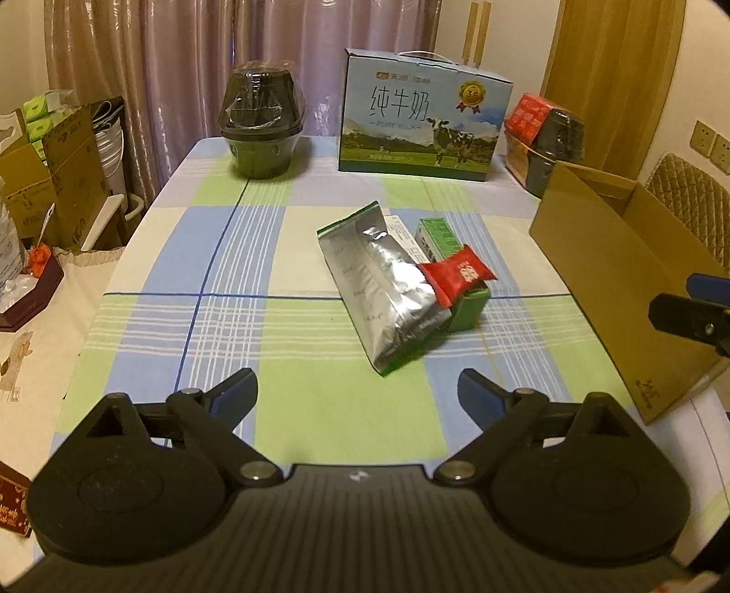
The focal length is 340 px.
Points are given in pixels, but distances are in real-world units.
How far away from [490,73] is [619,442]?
1.960ft

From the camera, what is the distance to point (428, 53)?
1.104 metres

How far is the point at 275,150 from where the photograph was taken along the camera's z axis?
0.459 meters

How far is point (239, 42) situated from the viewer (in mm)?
985

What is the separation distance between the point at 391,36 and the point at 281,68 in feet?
3.235

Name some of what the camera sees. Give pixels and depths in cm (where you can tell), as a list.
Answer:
- dark wrapped tub [261, 124]: 41.7 cm
- cloth [320, 402]: 26.7 cm
- milk case [420, 115]: 48.2 cm
- white box [402, 233]
- silver pouch [382, 293]: 30.2 cm

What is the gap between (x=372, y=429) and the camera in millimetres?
255

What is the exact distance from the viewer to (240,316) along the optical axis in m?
0.319

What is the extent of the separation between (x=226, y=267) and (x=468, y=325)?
265mm

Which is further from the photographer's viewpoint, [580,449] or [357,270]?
[357,270]

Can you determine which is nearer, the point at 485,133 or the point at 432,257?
the point at 432,257

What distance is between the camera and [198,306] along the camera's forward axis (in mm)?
319

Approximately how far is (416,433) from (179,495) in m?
0.231

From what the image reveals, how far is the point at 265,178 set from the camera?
1.644 feet

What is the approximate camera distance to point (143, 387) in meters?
0.247

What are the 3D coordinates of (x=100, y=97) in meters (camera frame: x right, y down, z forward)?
(-1.039, -0.784, 0.889)

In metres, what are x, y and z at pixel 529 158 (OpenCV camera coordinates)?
(0.304, -0.252, 0.549)

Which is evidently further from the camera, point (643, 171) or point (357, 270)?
point (643, 171)
